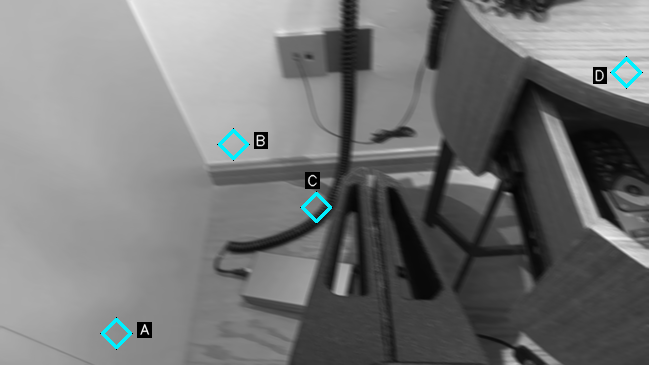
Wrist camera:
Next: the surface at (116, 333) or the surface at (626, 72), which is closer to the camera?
The surface at (626, 72).

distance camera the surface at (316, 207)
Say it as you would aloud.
Eighty-seven centimetres.

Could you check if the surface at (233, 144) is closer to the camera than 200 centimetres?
Yes.

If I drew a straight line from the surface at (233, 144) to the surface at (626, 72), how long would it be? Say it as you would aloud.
Seventy-one centimetres.

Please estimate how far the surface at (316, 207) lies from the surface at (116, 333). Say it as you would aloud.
Forty-eight centimetres.

